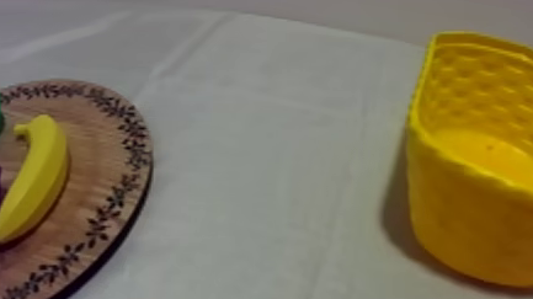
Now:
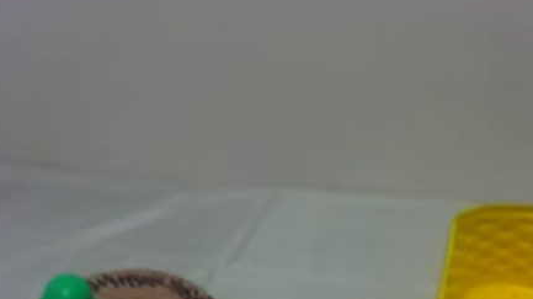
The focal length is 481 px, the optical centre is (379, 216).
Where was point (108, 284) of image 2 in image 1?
[22, 96]
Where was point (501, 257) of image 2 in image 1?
[479, 100]
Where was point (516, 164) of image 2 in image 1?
[501, 18]
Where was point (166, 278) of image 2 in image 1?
[87, 88]
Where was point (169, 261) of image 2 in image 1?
[95, 74]
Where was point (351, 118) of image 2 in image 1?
out of view
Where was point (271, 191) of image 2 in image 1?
[223, 15]
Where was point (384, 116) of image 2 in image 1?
out of view
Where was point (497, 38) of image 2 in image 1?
out of view
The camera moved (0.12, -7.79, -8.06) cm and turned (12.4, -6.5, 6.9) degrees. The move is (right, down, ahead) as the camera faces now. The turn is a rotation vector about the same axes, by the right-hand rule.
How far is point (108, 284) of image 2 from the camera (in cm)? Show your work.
Same point in image 1: (22, 96)
Lens distortion: too large to triangulate
Estimated depth ≈ 52.2 cm
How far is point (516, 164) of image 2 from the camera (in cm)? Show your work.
Same point in image 1: (501, 18)
Lens distortion: too large to triangulate
Estimated depth ≈ 69.1 cm
